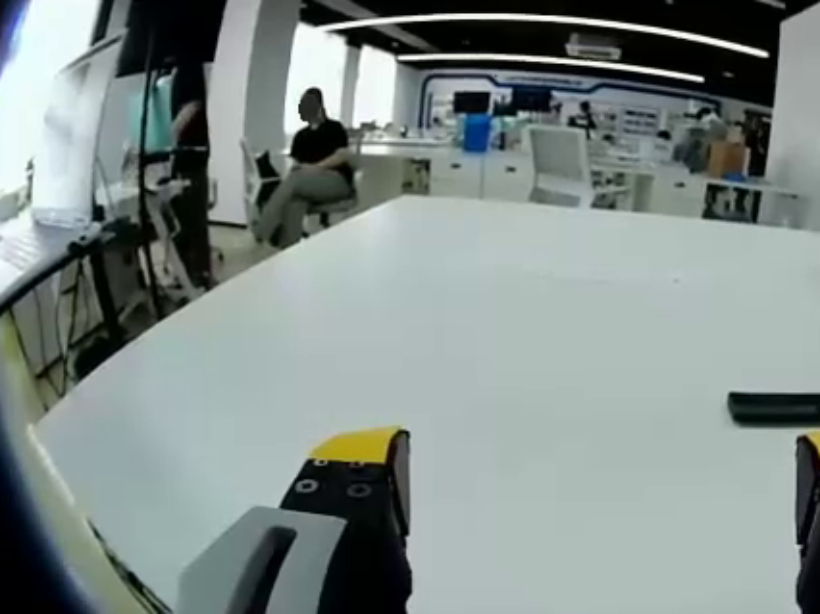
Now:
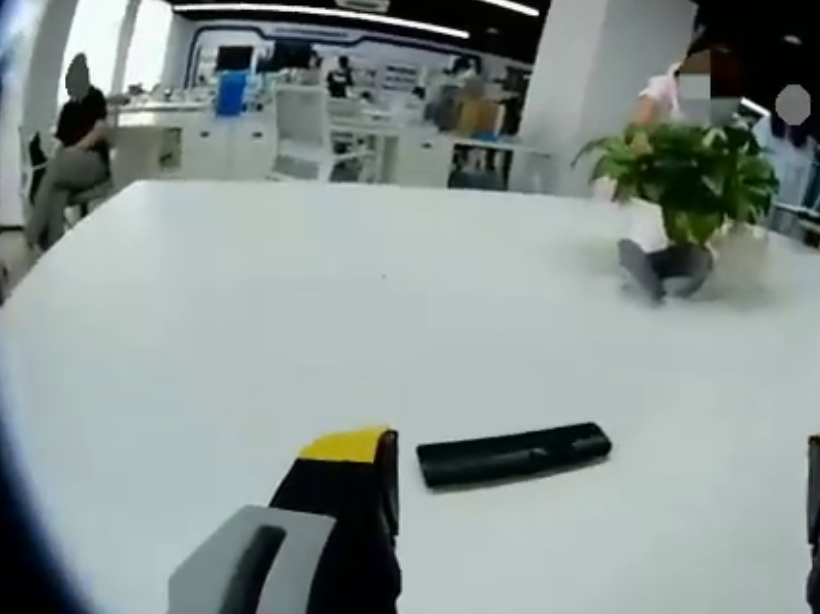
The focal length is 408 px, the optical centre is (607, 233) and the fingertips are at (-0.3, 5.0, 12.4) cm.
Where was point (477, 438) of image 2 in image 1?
[776, 393]
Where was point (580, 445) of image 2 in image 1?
out of view
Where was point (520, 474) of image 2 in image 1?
[805, 422]
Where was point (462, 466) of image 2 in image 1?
[765, 411]
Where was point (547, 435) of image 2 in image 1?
out of view
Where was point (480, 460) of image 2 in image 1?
[778, 408]
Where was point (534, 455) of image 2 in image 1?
out of view
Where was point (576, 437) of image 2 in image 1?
out of view
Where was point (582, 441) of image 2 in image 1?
out of view
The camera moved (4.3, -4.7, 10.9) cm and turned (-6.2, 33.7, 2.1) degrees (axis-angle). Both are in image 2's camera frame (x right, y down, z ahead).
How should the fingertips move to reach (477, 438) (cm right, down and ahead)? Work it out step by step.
Same point in image 1: (776, 393)
Lens distortion: too large to triangulate
Estimated depth ≈ 28.5 cm
Right of the camera ≈ -10.4 cm
Down from the camera ≈ 16.3 cm
From the fingertips = (right, down, depth) − fingertips = (-10.4, 16.3, 28.5) − (-0.3, 5.0, 12.4) = (-10.1, 11.3, 16.1) cm
Between the fingers? no
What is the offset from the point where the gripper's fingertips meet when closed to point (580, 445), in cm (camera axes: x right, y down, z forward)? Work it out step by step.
Same point in image 1: out of view, so can't triangulate
Estimated depth ≈ 28.9 cm
Right of the camera ≈ -2.2 cm
Down from the camera ≈ 16.6 cm
From the fingertips = (right, down, depth) − fingertips = (-2.2, 16.6, 28.9) − (-0.3, 5.0, 12.4) = (-1.9, 11.6, 16.5) cm
Between the fingers? no
